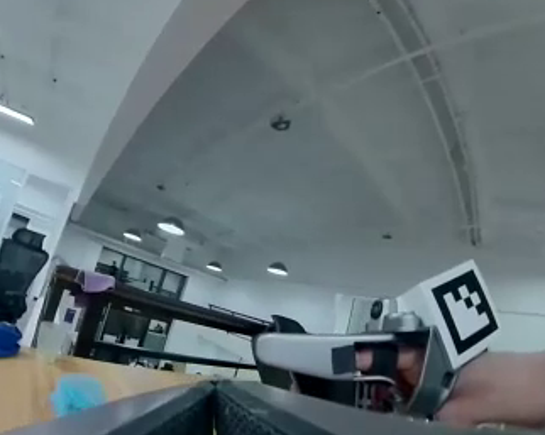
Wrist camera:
> Depth comparison between the surface at column 75, row 68 and the surface at column 43, row 197: which is farther?
surface at column 43, row 197
> Which one is less deep in the scene, the surface at column 185, row 112 or the surface at column 173, row 49?
surface at column 173, row 49
> How far does the camera sit from the surface at column 290, row 83 (m)? Leave out the unit.
2.78
> Say whether the surface at column 351, row 73 sits closer to the lens than the surface at column 193, row 275 does. Answer yes or no.
yes
> Not the pixel distance, the real one: how far is the surface at column 43, row 197 from the surface at column 351, row 73 (m)? Leave out the unit.
5.36
